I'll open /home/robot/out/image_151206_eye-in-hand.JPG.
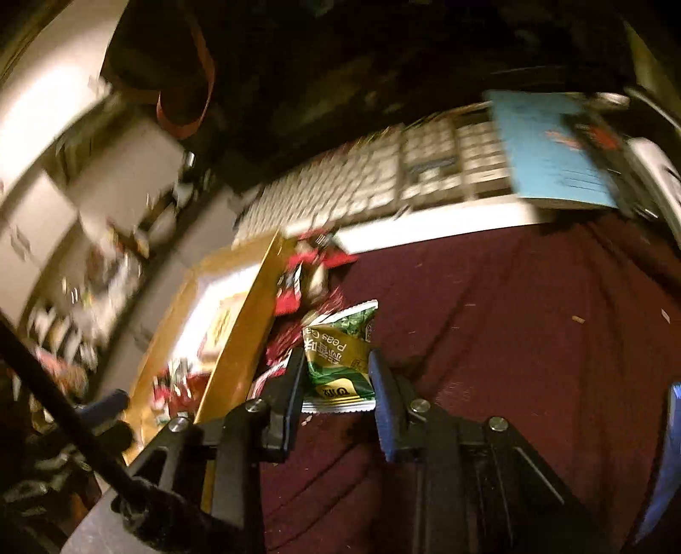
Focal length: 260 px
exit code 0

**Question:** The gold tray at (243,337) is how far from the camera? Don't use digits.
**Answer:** twenty-one centimetres

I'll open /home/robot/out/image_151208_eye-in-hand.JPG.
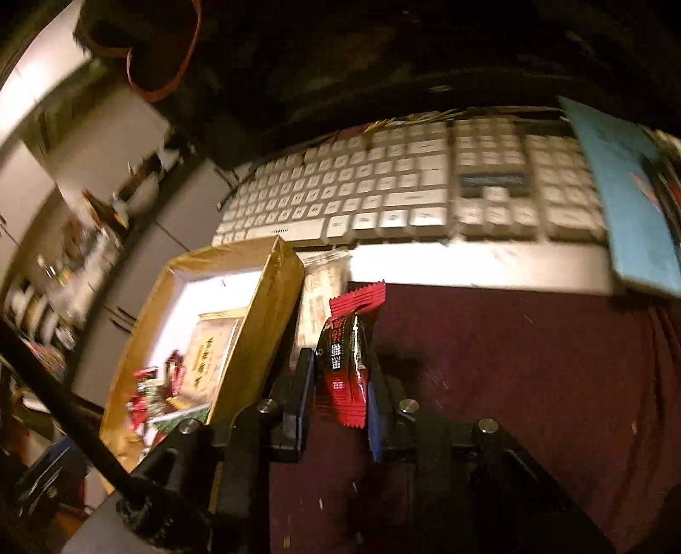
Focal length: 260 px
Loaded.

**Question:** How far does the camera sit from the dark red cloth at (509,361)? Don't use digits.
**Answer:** twelve centimetres

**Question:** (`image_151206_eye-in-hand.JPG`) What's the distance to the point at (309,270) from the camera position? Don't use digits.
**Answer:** twenty-four centimetres

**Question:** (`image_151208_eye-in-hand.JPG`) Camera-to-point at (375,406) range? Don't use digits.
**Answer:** eight centimetres

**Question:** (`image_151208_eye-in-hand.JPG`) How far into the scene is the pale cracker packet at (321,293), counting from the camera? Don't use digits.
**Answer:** twenty centimetres

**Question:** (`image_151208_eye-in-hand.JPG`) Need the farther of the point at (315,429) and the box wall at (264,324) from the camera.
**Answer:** the box wall at (264,324)

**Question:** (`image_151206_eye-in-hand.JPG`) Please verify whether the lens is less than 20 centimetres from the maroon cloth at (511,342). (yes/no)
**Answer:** yes

